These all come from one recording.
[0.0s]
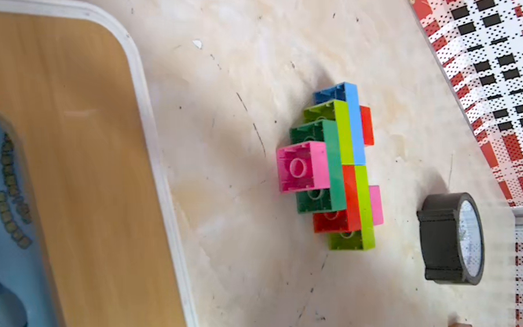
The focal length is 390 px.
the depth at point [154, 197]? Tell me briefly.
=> About 14.3 cm.
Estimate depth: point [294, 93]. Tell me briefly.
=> 32.3 cm from the camera.
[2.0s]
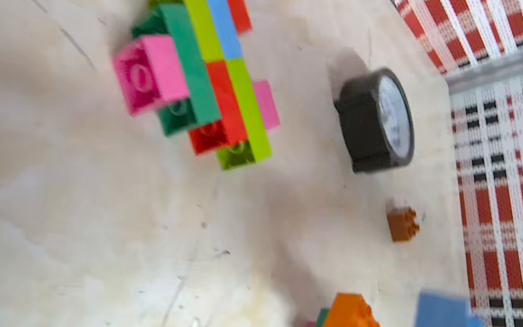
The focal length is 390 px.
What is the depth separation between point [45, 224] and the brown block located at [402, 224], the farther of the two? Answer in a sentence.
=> Depth difference is 29.4 cm.
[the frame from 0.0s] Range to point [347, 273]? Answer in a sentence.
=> The depth is 34.8 cm.
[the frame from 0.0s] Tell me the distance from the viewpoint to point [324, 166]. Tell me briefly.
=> 28.4 cm or so.
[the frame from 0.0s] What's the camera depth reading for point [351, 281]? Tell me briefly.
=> About 35.0 cm from the camera.
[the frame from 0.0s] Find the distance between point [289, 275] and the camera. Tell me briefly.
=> 28.9 cm or so.
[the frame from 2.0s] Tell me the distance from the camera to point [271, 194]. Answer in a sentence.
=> The camera is 30.9 cm from point [271, 194].
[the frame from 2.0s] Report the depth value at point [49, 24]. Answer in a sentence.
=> Its depth is about 19.1 cm.
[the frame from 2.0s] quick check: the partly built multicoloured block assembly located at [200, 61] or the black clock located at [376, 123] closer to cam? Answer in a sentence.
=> The partly built multicoloured block assembly is nearer.
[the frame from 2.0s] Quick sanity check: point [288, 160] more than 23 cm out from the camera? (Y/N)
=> Y
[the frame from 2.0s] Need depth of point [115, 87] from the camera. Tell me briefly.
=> Depth: 21.4 cm.
